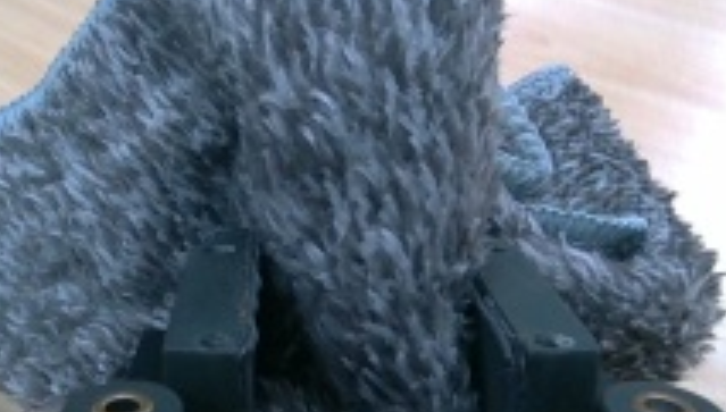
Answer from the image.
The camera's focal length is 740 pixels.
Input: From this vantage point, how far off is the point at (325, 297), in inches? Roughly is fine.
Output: 3 in.
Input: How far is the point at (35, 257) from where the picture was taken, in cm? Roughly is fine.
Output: 11 cm.
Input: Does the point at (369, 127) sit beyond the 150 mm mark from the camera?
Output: No.
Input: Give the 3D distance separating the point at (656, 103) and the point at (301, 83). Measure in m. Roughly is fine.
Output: 0.24 m.
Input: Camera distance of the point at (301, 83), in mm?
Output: 84 mm.
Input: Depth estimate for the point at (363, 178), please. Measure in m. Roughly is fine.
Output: 0.08 m.
